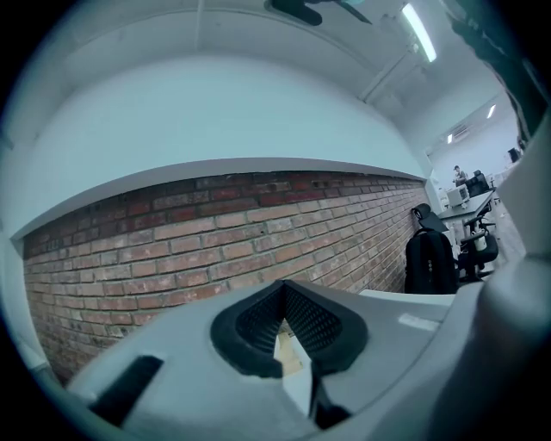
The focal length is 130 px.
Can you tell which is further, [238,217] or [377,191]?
[377,191]

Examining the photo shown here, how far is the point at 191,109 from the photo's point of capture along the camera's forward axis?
38.9 centimetres

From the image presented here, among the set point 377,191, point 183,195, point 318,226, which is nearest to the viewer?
point 183,195

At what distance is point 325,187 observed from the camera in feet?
2.230

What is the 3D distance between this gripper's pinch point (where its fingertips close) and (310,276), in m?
0.461

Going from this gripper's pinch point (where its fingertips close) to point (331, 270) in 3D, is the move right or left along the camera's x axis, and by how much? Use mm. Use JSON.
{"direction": "right", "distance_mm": 240}

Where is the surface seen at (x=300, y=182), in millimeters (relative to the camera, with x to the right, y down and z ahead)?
(109, -185, 630)

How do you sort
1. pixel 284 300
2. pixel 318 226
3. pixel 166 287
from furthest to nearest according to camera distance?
pixel 318 226, pixel 166 287, pixel 284 300

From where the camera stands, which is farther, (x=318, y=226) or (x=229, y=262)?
(x=318, y=226)

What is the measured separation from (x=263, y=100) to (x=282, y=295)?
2.708 ft

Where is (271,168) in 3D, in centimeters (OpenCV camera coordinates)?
(-2.7, -21.1, 51.8)

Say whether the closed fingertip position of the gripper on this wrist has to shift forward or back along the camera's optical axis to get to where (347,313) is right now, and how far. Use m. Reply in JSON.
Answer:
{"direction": "back", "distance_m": 0.056}

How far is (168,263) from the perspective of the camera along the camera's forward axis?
35.7 centimetres

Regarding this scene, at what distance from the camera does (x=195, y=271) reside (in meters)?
0.383

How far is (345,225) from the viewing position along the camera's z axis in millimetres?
657

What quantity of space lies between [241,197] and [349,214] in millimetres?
593

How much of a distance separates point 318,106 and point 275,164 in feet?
2.272

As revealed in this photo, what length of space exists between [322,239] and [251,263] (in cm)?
33.4

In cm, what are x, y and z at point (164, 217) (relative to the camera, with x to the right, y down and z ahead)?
(-41.8, -0.6, 39.0)

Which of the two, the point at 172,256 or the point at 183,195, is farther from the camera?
the point at 183,195

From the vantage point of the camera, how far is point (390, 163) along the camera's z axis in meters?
0.885

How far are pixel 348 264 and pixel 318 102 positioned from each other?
3.610 feet

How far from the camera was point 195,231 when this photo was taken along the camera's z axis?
0.419m

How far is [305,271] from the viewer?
1.675ft

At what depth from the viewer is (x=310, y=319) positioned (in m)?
0.072

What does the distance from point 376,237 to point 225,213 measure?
0.893 m

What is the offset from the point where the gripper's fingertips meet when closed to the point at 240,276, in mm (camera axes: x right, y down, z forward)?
(-141, 152, 319)
